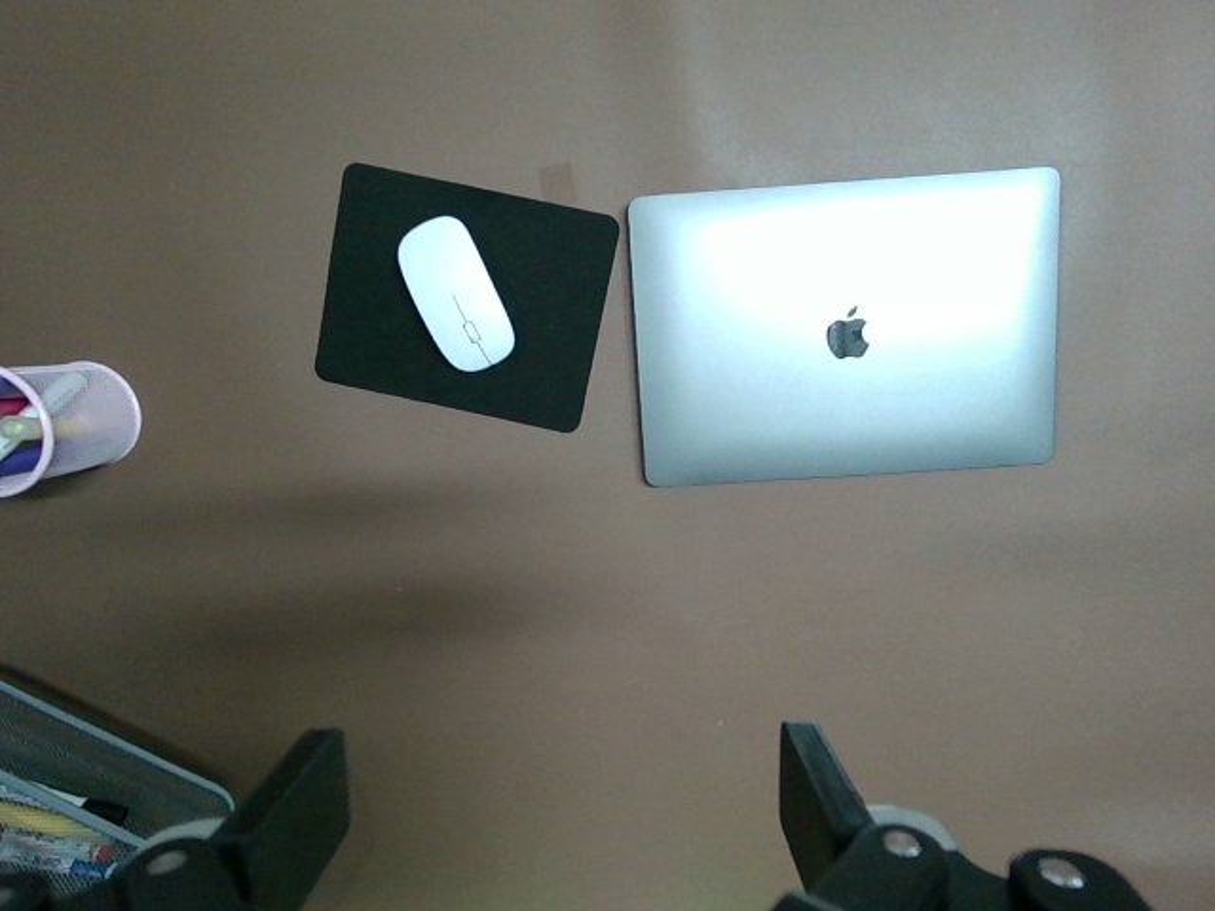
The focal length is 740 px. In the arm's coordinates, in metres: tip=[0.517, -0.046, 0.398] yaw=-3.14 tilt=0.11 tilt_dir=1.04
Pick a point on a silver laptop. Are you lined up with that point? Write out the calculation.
Silver laptop: pixel (859, 327)
Where the gripper would land: (628, 450)
Gap right in the image ≈ 0.166 m
Gap up in the image ≈ 0.089 m
Image right, in the arm's axes = (cos(yaw), sin(yaw)) = (cos(-3.14), sin(-3.14)) = (-1.000, -0.002)
Image up, in the arm's axes = (-sin(yaw), cos(yaw)) = (0.002, -1.000)
Move = gap right · image right + gap up · image up = 0.166 · (-1.000, -0.002) + 0.089 · (0.002, -1.000) = (-0.166, -0.089) m
New position = tip + move = (0.517, -0.046) + (-0.166, -0.089) = (0.351, -0.135) m
Length of the move = √((-0.166)² + (-0.089)²) = 0.188 m
Lined up (within 0.02 m)? 0.188 ≥ 0.02, so no
